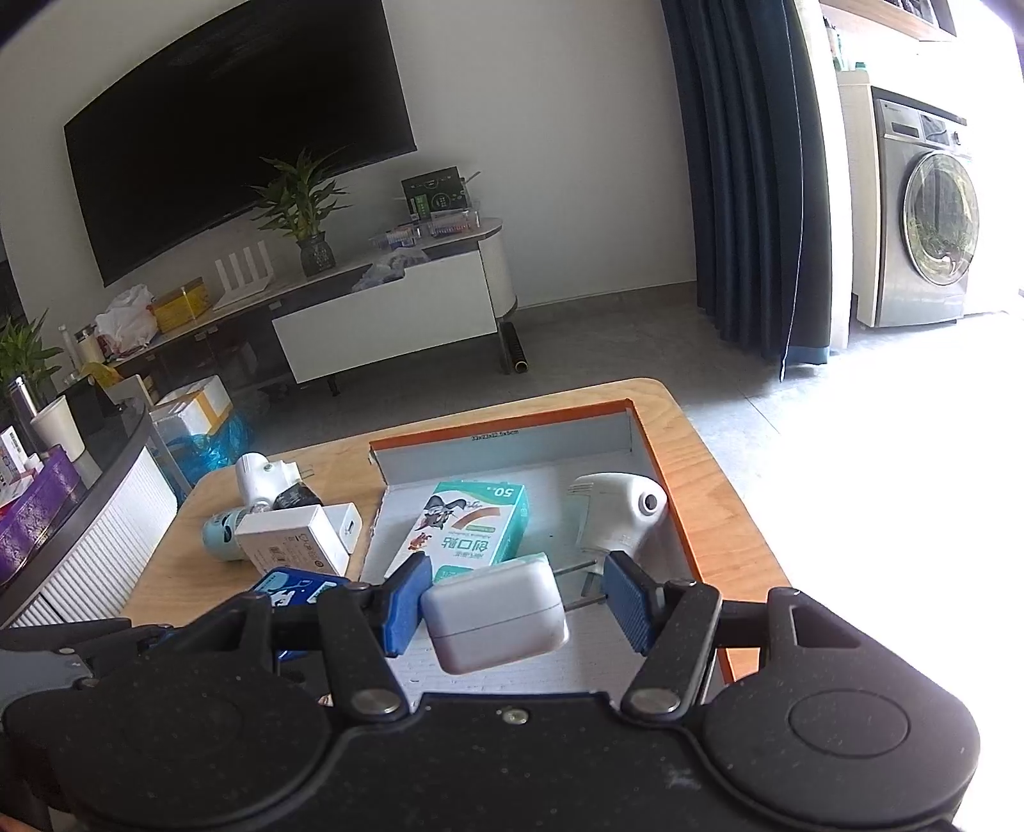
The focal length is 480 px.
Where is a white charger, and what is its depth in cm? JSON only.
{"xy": [503, 614], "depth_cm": 10.9}
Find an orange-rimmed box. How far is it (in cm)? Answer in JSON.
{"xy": [542, 452], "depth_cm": 38.5}
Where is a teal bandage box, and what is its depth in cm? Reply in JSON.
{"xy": [467, 527], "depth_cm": 30.1}
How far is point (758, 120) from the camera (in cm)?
80.6
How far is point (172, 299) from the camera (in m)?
1.24
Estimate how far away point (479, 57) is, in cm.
108.6
